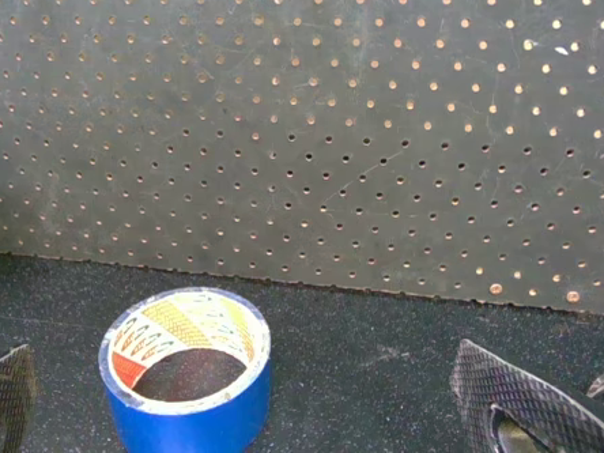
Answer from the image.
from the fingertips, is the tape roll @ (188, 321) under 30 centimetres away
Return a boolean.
true
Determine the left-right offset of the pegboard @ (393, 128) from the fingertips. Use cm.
right 9.4 centimetres
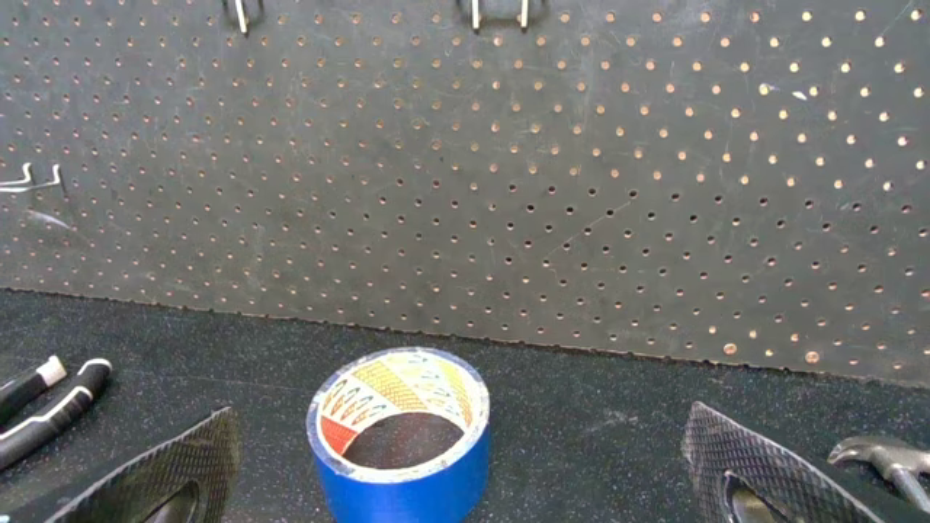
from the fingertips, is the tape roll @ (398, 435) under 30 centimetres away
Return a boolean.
true
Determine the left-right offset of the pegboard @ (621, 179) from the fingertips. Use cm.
right 9.5 centimetres
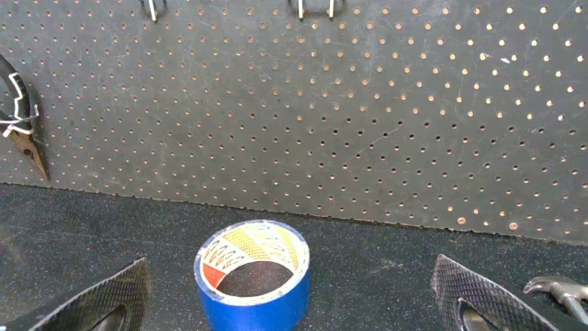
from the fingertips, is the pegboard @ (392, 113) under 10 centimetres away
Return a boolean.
false
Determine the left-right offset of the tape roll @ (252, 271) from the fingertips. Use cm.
left 4.1 centimetres
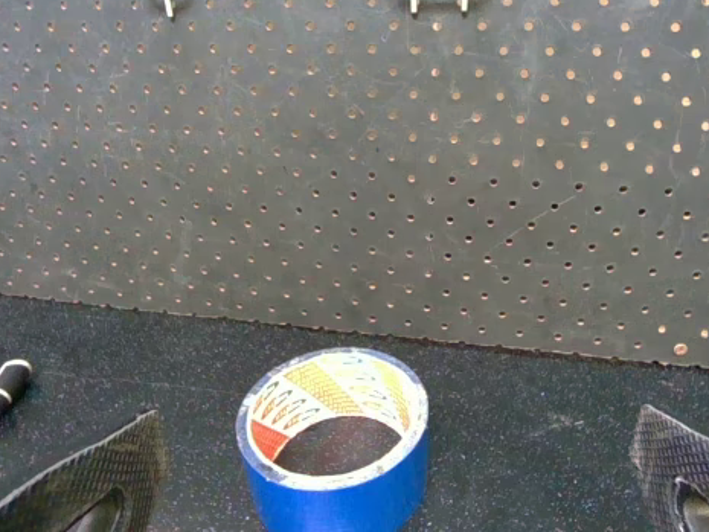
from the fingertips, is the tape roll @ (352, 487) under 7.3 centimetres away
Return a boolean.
false
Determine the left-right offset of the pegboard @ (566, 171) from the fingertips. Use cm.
right 9.5 centimetres
